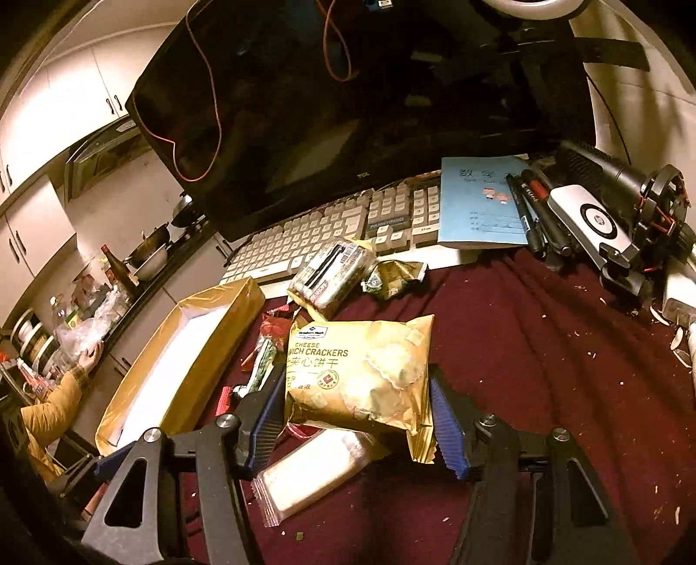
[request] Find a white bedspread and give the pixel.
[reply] not in frame
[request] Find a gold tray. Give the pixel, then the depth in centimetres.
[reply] (x=192, y=343), 37.5 centimetres
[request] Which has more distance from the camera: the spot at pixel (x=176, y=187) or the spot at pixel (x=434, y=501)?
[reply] spot at pixel (x=176, y=187)
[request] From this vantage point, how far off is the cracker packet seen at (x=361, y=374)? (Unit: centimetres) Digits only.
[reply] 9.8
